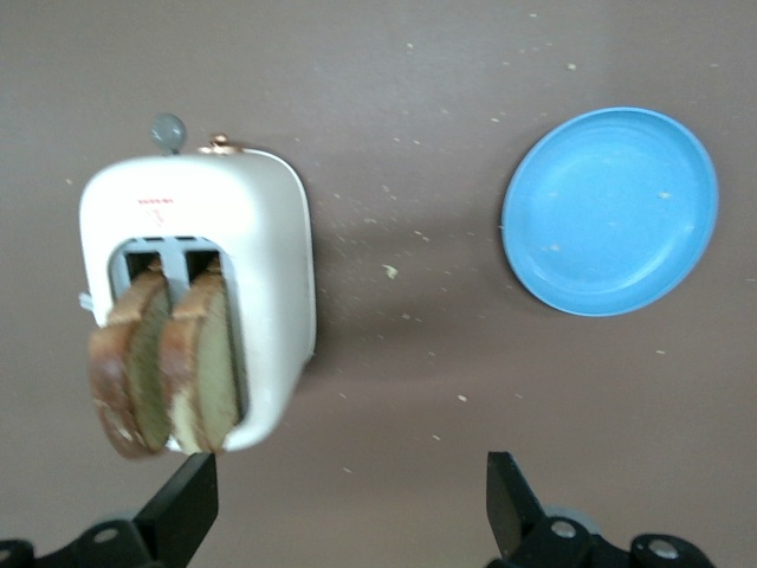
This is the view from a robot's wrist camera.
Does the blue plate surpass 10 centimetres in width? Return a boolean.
True

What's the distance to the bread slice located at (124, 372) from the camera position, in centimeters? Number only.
25.8

